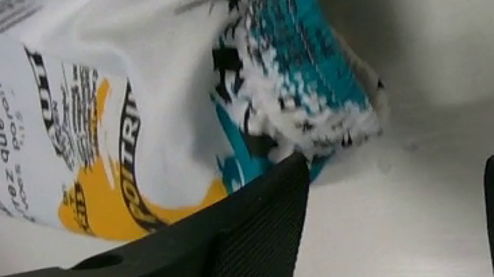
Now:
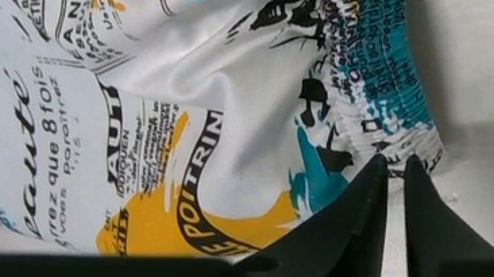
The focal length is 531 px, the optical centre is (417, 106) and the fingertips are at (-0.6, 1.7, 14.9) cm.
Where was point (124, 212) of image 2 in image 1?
[79, 186]
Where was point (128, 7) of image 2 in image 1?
out of view
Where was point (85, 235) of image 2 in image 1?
[47, 210]
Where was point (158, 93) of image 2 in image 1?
[69, 54]
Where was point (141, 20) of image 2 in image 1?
out of view
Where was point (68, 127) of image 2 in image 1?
[7, 101]
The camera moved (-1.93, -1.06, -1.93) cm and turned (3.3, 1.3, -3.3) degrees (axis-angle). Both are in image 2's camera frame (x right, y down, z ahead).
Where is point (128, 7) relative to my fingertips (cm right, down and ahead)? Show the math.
Match in image 1: out of view, so can't triangulate
Estimated depth ≈ 15.3 cm
Right of the camera = (x - centre x) × depth / focal length = (128 - 417) × 15.3 / 531 = -8.3 cm
Down from the camera = (y - centre y) × depth / focal length = (7 - 106) × 15.3 / 531 = -2.9 cm
From the fingertips = (right, down, depth) - fingertips = (-8.3, -2.9, 15.3) - (-0.6, 1.7, 14.9) = (-7.7, -4.6, 0.4) cm
Between the fingers? no
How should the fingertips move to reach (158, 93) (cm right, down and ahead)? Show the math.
Match in image 1: (69, 54)
Lens distortion: small
Without the rotation = (69, 54) rotated by (-3.3, -1.3, 3.3) degrees = (56, 64)
Shift in x = 56 - 158 = -102 px
Pixels from centre = 56 - 417 = -361 px
Depth = (focal length × move right - pixels from centre × move ahead) / shift = (531 × (-1.93) - (-361) × (-1.93)) / (-102) = (-1024.83 - 696.73) / (-102) = -1721.56 / (-102) = 16.9 cm
Right of the camera = (x - centre x) × depth / focal length = (158 - 417) × 16.9 / 531 = -8.2 cm
Down from the camera = (y - centre y) × depth / focal length = (93 - 106) × 16.9 / 531 = -0.4 cm
From the fingertips = (right, down, depth) - fingertips = (-8.2, -0.4, 16.9) - (-0.6, 1.7, 14.9) = (-7.6, -2.1, 2.0) cm
Between the fingers? no
